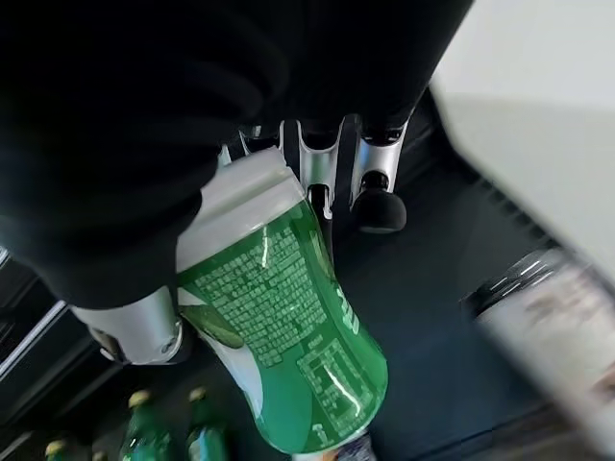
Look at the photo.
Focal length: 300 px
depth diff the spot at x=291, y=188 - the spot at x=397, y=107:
0.029 m
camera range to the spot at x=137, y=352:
0.083 m
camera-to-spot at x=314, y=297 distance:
0.101 m
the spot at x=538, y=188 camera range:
0.292 m
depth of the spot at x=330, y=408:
0.107 m
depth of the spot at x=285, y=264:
0.094 m
